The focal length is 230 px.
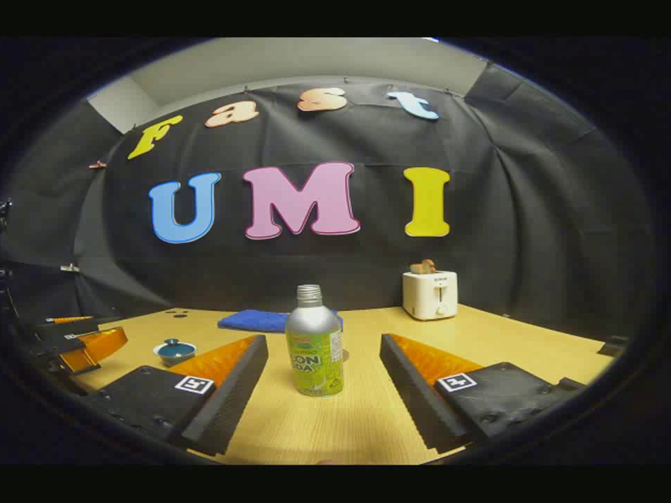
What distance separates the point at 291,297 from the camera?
0.737m

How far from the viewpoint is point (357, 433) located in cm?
16.4

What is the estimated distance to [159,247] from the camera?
702 mm

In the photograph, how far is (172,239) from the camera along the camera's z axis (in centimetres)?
69.5

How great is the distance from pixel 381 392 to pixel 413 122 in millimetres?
964

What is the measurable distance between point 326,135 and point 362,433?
882 mm

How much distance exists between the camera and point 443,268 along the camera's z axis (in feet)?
2.478

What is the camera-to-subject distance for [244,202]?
70.9cm

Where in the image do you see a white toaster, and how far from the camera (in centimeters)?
[430,293], 56.7 centimeters

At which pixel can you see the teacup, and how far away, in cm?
[176,351], 27.5 cm

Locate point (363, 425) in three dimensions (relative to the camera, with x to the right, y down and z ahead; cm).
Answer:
(3.7, 21.1, 18.0)

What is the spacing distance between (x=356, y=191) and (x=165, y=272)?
79.0 cm

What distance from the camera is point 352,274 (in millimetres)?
744

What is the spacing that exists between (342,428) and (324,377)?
0.257ft

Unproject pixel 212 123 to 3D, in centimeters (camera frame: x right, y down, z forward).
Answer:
(-47.5, -61.3, 69.6)

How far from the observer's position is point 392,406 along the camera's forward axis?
21.1 cm

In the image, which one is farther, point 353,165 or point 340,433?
point 353,165

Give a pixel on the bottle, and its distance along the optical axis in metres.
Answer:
(313, 343), 0.226 metres

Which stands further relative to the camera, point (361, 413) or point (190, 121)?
point (190, 121)
